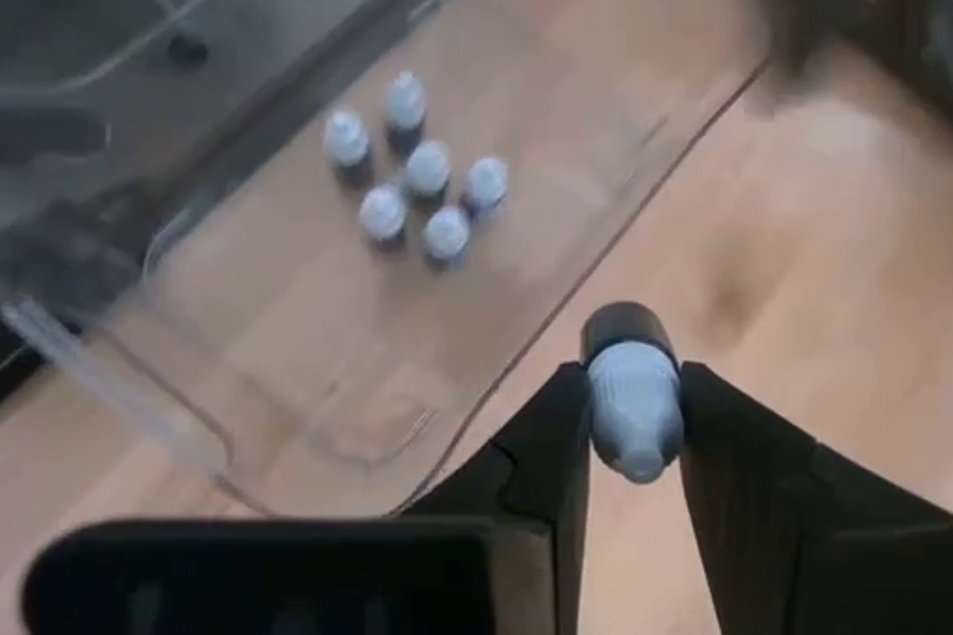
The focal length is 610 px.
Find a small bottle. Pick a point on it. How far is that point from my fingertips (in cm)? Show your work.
Where the fingertips would meet: pixel (621, 396), depth ≈ 10.9 cm
Small bottle: pixel (405, 91), depth ≈ 28.0 cm
Forward = object depth − fingertip depth = 28.0 − 10.9 = 17.1 cm
Right of the fingertips ≈ -8.2 cm
Down from the fingertips ≈ -11.1 cm
Straight-line distance = √(forward² + right² + down²) = √(17.1² + (-8.2)² + (-11.1)²) = 22.0 cm
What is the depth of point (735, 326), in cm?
32.0
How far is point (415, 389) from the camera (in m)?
0.277
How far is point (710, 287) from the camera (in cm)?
32.2
